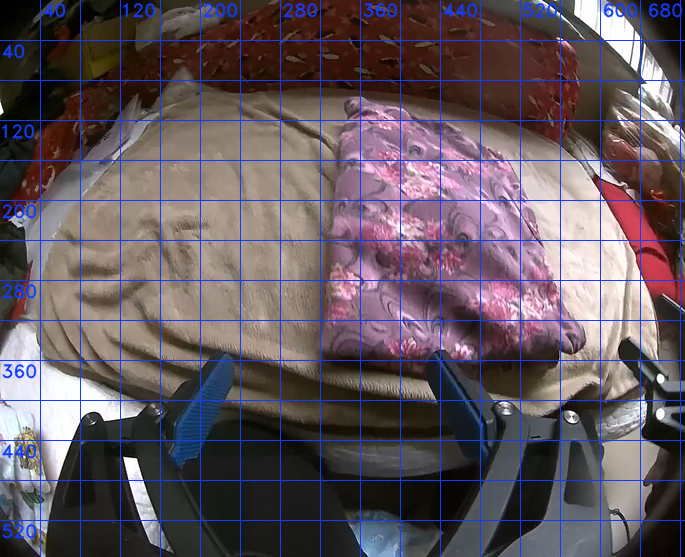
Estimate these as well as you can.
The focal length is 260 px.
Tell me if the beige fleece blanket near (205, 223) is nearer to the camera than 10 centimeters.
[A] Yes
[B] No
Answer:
B
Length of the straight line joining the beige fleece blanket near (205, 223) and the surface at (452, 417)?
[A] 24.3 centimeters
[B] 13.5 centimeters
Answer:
A
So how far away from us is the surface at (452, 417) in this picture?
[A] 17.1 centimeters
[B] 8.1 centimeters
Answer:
B
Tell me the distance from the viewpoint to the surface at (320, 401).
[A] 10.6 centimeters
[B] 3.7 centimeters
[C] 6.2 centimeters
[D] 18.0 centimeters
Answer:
D
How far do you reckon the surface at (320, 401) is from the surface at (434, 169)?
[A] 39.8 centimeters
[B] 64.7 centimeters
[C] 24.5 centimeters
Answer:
C
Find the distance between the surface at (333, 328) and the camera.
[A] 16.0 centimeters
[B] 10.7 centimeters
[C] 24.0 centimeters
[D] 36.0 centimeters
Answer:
A
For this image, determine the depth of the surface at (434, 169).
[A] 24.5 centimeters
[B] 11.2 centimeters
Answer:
A
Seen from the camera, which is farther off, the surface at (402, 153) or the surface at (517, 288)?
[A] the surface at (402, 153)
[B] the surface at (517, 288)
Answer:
A
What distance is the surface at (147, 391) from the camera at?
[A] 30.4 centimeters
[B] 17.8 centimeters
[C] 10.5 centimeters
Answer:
B
